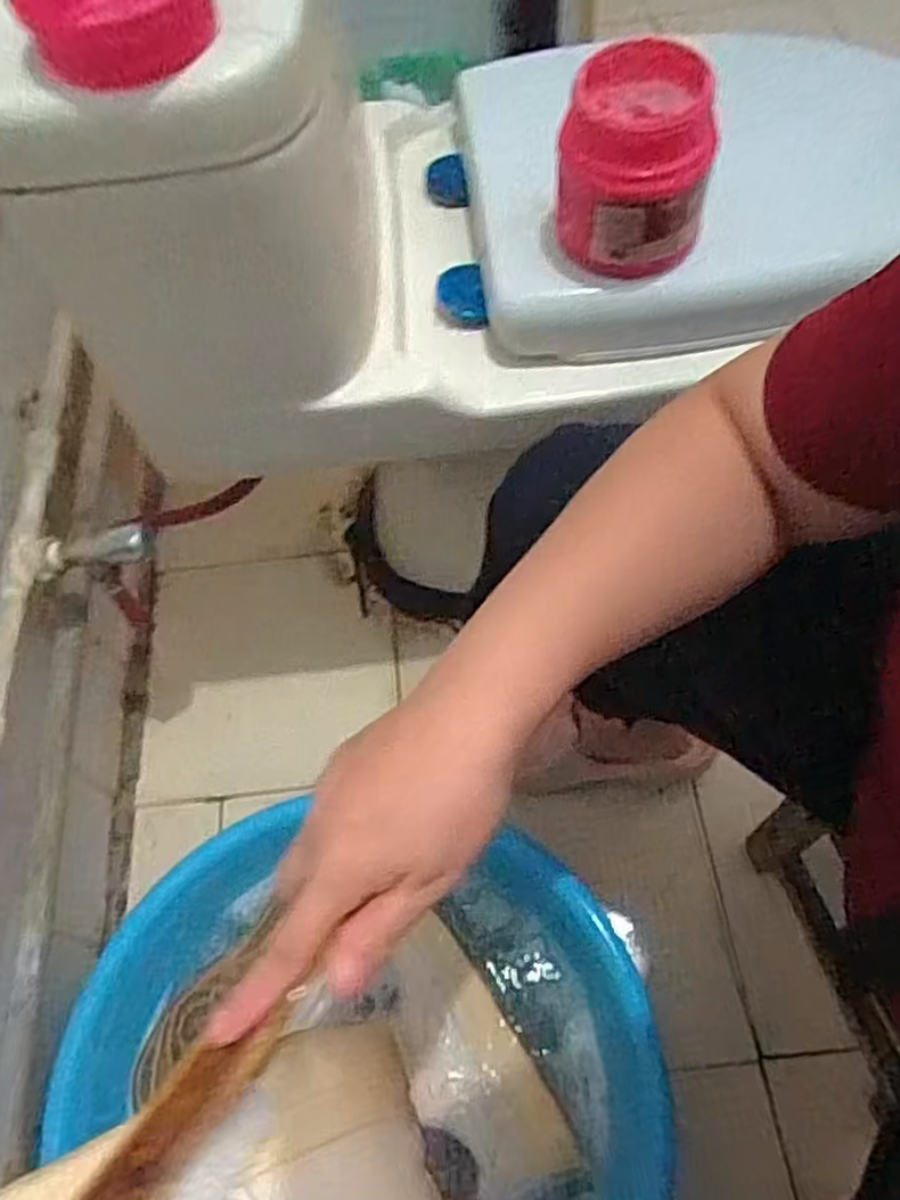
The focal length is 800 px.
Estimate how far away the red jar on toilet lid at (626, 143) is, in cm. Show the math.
Edges: (642, 37), (631, 280)
Actual span: about 16.0 cm
Span in the image = sqrt((642 - 631)^2 + (280 - 37)^2) = 243 px
Distance = focal length * actual span / span in the image = 800 * 16.0 / 243 = 52.7 cm
